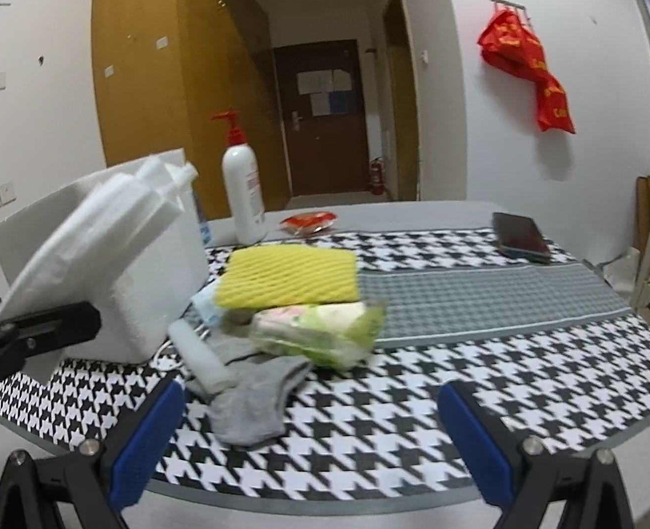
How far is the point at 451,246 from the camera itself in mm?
374

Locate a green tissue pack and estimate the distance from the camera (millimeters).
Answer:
(319,329), 196 millimeters

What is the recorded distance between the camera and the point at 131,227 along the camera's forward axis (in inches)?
4.35

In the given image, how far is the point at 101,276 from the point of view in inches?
4.33

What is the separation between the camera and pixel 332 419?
16.6cm

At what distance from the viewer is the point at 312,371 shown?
0.204m

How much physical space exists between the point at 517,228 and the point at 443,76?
129.5 cm

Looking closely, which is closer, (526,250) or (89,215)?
(89,215)

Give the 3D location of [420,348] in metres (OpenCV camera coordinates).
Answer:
(0.072, 0.062, 0.215)

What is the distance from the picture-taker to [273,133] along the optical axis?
3189 mm

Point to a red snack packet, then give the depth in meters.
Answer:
(309,221), 0.438 meters

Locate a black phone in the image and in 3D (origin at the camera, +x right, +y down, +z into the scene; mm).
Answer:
(521, 241), at (262, -36, 346)

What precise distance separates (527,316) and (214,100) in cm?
187.3

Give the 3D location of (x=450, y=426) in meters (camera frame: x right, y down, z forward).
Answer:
(0.046, 0.056, 0.091)

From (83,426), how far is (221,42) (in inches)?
88.70

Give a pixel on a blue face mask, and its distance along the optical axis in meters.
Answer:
(205, 306), 0.243 meters

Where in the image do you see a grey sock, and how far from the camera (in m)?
(255, 398), 0.165 m

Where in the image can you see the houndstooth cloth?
(484,393)

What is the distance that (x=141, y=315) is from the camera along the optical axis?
0.699ft

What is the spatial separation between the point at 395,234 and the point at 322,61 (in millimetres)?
3727

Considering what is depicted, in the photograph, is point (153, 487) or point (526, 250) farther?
point (526, 250)

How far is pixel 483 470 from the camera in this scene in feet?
0.213

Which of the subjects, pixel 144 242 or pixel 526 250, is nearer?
pixel 144 242
